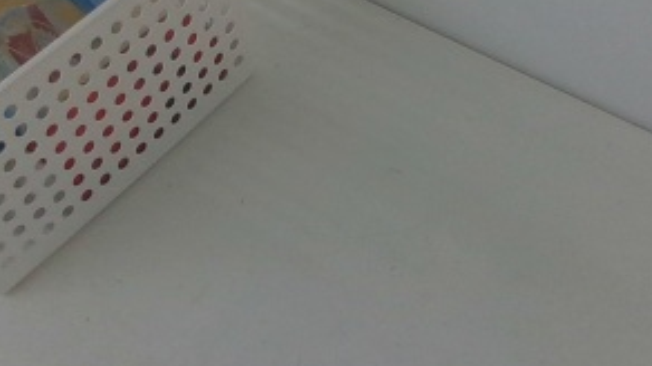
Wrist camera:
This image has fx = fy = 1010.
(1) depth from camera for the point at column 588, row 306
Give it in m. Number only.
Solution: 0.564
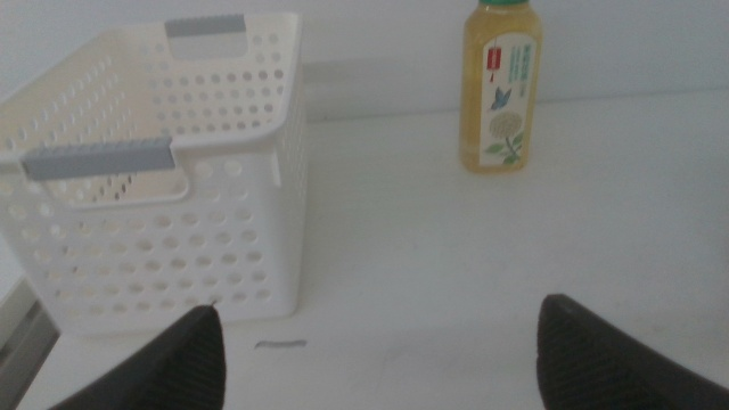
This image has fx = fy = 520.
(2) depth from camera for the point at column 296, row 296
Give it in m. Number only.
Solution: 0.351
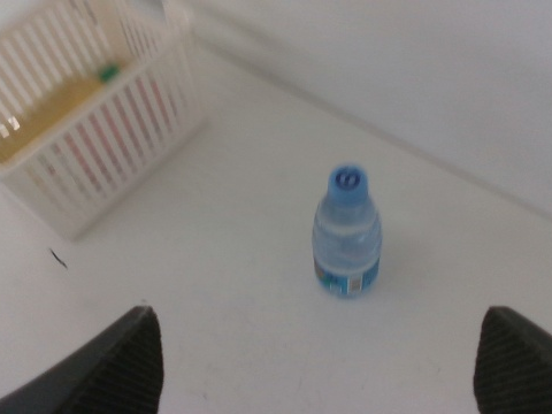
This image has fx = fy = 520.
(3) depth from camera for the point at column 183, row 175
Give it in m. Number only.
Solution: 0.620
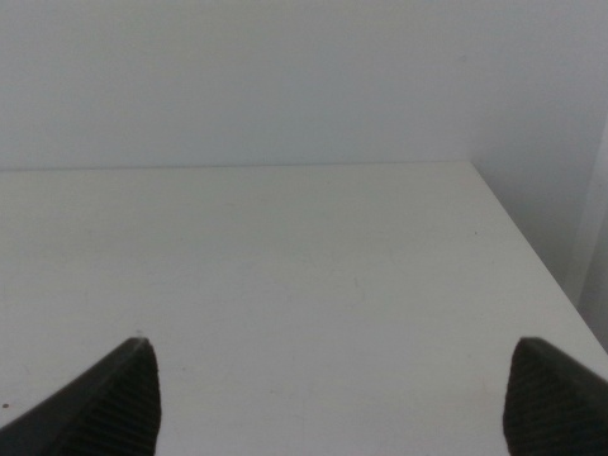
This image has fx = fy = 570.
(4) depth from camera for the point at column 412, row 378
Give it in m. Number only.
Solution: 0.355
